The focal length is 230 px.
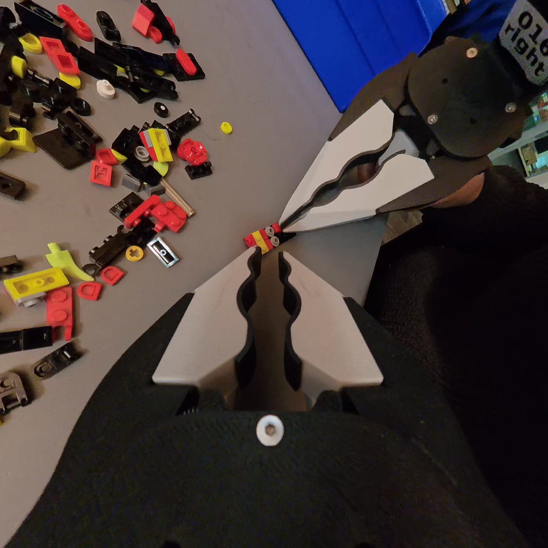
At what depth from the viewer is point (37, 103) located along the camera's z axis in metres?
0.11

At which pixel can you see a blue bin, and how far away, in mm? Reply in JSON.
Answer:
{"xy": [356, 44], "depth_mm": 236}

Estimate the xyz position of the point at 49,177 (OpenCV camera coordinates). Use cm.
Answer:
(-10.2, -4.4, 10.5)

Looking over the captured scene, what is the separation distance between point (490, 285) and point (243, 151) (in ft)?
0.82

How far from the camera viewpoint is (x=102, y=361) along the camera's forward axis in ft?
0.34

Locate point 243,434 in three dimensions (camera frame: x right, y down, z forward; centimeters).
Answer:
(-0.7, 3.5, 5.0)

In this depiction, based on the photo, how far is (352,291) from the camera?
0.748 ft

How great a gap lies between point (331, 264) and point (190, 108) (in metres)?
0.16

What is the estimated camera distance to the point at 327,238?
0.22 m

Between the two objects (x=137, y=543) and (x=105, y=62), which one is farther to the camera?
(x=105, y=62)

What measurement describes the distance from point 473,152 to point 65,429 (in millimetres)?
250

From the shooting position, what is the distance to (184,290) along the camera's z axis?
0.428ft

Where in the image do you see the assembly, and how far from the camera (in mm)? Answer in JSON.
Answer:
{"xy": [262, 238], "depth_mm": 163}

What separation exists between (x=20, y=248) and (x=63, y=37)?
0.358ft

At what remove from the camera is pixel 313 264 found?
202mm

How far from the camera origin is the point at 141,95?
5.33 inches

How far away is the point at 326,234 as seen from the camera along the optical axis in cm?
22.1

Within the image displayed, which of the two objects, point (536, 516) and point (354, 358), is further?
point (536, 516)

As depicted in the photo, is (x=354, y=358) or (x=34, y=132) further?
(x=34, y=132)
